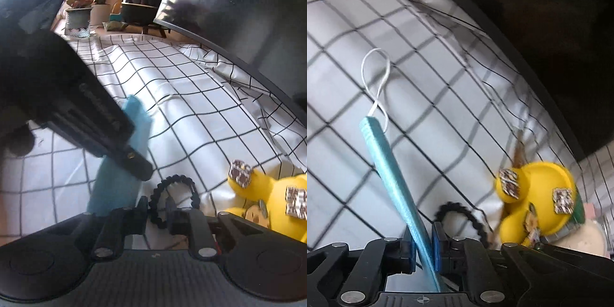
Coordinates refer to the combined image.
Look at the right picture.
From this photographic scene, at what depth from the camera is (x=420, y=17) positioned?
229 mm

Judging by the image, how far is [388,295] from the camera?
0.06 metres

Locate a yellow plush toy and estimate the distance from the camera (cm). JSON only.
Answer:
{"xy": [539, 202], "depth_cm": 23.9}

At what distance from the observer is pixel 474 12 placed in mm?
280

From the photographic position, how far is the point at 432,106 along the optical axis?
201 mm

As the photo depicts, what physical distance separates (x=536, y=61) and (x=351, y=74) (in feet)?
0.83

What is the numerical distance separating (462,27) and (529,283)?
1.264 feet

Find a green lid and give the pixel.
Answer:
(577,206)

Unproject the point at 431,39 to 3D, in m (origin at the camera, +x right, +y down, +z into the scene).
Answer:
(-0.026, -0.122, 0.229)

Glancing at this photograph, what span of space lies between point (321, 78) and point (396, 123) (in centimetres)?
7.0

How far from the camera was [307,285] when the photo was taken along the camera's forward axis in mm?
52

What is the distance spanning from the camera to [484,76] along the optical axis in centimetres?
37.3

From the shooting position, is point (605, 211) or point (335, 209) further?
point (605, 211)

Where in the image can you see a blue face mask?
(390,181)

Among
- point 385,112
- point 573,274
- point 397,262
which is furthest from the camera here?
point 385,112

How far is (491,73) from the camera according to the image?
381 mm

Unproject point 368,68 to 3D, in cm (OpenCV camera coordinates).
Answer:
(-6.9, -6.8, 16.7)

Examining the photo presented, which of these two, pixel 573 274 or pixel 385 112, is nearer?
pixel 573 274

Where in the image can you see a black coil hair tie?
(459, 212)

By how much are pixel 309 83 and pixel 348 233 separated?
11.3 cm

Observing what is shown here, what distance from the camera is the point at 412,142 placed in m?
0.19
